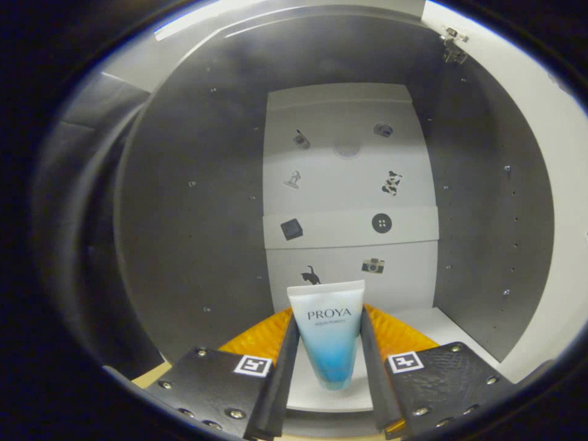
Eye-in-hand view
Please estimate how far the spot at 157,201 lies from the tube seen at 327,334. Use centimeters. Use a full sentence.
A string stretched from the spot at 157,201 to the tube seen at 327,334 would measure 19.5 centimeters.
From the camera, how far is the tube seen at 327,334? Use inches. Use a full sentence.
The estimated depth of the tube seen at 327,334 from the camera is 4.4 inches.
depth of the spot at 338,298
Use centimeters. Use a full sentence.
The spot at 338,298 is at a depth of 11.5 centimeters.
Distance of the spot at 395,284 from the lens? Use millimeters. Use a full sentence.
The camera sees the spot at 395,284 at a depth of 366 millimeters.
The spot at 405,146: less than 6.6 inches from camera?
No.
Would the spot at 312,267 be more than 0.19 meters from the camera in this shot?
Yes.
